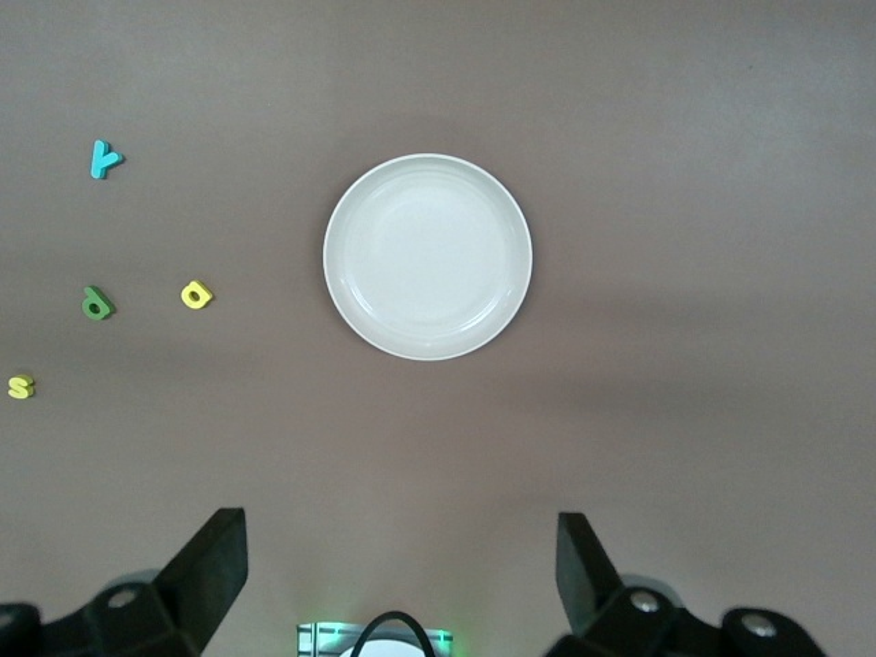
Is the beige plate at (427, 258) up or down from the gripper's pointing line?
up
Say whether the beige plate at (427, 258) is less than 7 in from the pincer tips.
no
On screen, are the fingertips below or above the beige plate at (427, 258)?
below
